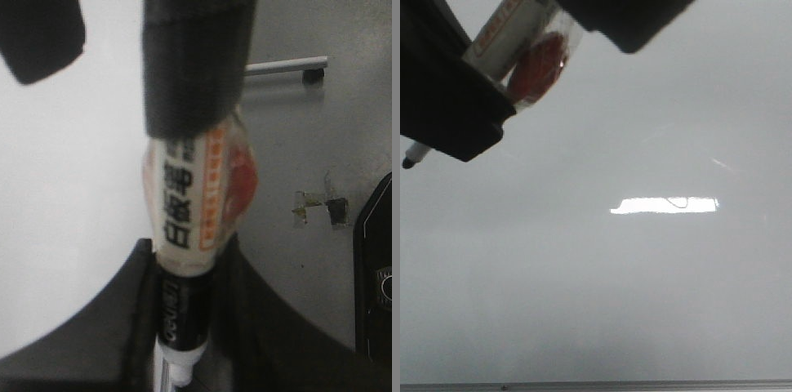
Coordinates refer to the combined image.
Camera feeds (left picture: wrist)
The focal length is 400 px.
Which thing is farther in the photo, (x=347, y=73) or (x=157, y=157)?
(x=347, y=73)

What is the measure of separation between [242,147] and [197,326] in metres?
0.051

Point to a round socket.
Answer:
(391, 286)

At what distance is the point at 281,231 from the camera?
1051 mm

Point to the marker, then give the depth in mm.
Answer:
[191, 205], 88 mm

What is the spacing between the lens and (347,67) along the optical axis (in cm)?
110.9

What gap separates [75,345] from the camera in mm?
66

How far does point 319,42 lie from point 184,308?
120.5 centimetres

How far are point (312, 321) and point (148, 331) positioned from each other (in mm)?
977

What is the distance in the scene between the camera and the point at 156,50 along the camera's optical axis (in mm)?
71

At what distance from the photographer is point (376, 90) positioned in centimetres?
106.9

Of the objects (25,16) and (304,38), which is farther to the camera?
(304,38)

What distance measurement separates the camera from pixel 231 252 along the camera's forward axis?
0.340 feet

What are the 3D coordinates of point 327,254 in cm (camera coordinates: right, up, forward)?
(32.4, -14.3, 100.3)

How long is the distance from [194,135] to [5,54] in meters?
0.047

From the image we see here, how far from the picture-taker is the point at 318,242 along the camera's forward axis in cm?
101.5

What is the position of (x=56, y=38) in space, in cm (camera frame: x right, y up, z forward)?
(-3.2, 3.6, 9.0)

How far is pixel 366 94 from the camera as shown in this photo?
107.3 cm

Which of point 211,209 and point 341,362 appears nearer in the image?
point 341,362
